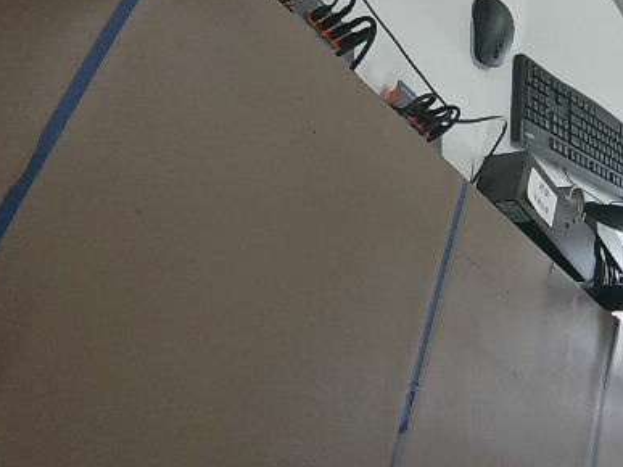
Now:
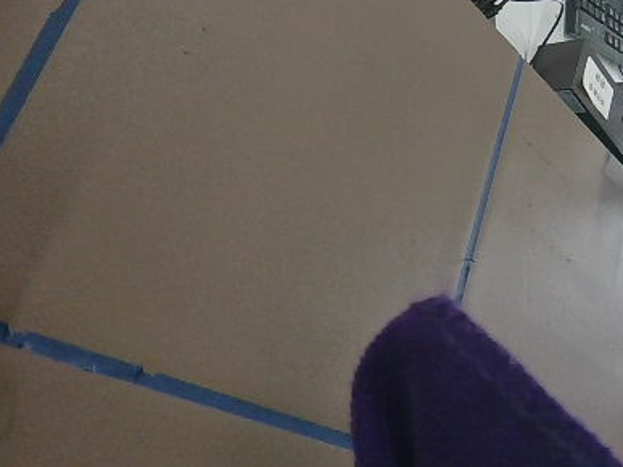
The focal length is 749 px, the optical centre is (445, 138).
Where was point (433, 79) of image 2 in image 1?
[379, 210]
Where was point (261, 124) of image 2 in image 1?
[210, 273]
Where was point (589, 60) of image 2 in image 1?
[533, 171]
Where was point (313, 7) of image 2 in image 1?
[262, 154]
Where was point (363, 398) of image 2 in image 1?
out of view
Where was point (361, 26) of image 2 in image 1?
[309, 167]
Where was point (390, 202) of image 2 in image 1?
[335, 335]
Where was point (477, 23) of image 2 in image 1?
[422, 153]
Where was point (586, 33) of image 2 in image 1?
[531, 141]
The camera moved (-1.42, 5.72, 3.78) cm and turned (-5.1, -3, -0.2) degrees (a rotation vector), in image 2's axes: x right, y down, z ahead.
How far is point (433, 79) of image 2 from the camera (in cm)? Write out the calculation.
In image 1: (379, 210)
Lens distortion: small
With the camera's turn undone = (379, 210) rotated by (5.1, 3, 0.2) degrees = (418, 143)
Disparity in y = 143 - 79 = 64 px
Pixels from centre = 143 - 138 = 5 px
Depth = (focal length · move down - pixels from centre · move ahead) / disparity = (749 · 5.72 - 5 · 3.78) / 64 = (4284.28 - 18.9) / 64 = 4265.38 / 64 = 66.6 cm
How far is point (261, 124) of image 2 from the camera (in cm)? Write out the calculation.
In image 1: (210, 273)
Lens distortion: small
With the camera's turn undone = (210, 273) rotated by (5.1, 3, 0.2) degrees = (255, 203)
Disparity in y = 203 - 124 = 79 px
Pixels from centre = 203 - 138 = 65 px
Depth = (focal length · move down - pixels from centre · move ahead) / disparity = (749 · 5.72 - 65 · 3.78) / 79 = (4284.28 - 245.7) / 79 = 4038.58 / 79 = 51.1 cm
